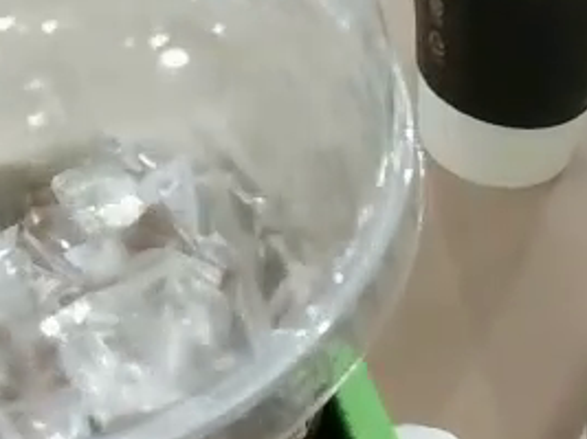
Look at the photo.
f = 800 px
Query: How far is the surface at (x=581, y=222) to the surface at (x=330, y=75)? Report lengths in centimeters. Roughly is fine.
Result: I get 21 centimetres.
Query: Less than 20 centimetres between the lens and the surface at (x=71, y=295)? Write 1 for yes and 0 for no.
Result: 1
Query: From the camera, how far is the surface at (x=229, y=251)? Report lengths in centimeters. Roughly is fine.
Result: 8 centimetres.
Query: Depth estimate for the surface at (x=434, y=299), please. Report lengths in centimeters. Roughly is fine.
Result: 25 centimetres or so.
Query: need distance the surface at (x=434, y=299) to the surface at (x=71, y=295)
Report lengths in centimeters. Roughly is fine.
Result: I get 19 centimetres.
Query: How far is the surface at (x=330, y=75) from me, looking through this camera? Report lengths in centimeters. Roughly is fine.
Result: Roughly 9 centimetres from the viewpoint.
Query: What is the true 3D distance from the surface at (x=467, y=93) to the surface at (x=229, y=251)? Report lengths in centimeters. Roughly is fine.
Result: About 19 centimetres apart.
Query: between the surface at (x=581, y=222) and the surface at (x=62, y=170) which is further from camera
Result: The surface at (x=581, y=222) is further away.
